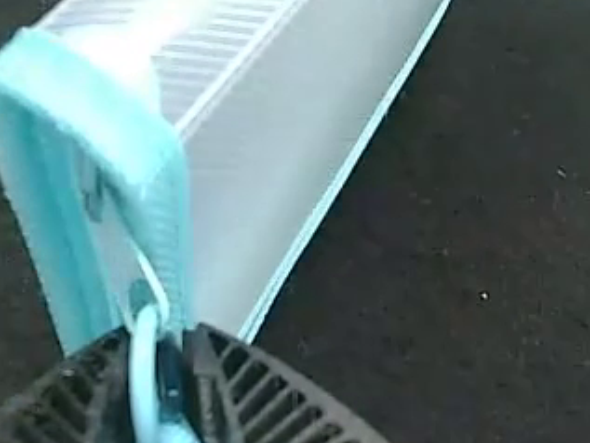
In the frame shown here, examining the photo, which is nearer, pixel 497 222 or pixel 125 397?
pixel 125 397

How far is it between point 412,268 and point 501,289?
1.13 inches

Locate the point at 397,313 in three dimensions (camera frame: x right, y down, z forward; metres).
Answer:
(0.029, 0.026, 0.236)

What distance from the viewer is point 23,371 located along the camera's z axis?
196 mm

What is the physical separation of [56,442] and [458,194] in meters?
0.18

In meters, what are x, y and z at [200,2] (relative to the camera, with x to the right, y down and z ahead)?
(-0.016, -0.037, 0.142)

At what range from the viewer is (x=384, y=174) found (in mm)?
257

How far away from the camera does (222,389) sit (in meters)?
0.12

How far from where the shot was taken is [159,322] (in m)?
0.13

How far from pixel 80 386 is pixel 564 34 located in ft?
0.82

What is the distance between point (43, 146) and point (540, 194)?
0.19 m

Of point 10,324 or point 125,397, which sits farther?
point 10,324

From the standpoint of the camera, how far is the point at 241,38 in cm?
14.2

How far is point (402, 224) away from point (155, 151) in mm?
140

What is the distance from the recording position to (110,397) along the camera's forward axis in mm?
119

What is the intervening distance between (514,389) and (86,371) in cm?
15.0

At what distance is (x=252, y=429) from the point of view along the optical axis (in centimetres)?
11.1

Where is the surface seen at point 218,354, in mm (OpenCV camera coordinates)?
(-12, 21, 132)

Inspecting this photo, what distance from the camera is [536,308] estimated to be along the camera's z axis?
0.827ft

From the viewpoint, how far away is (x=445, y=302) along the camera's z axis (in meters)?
0.24
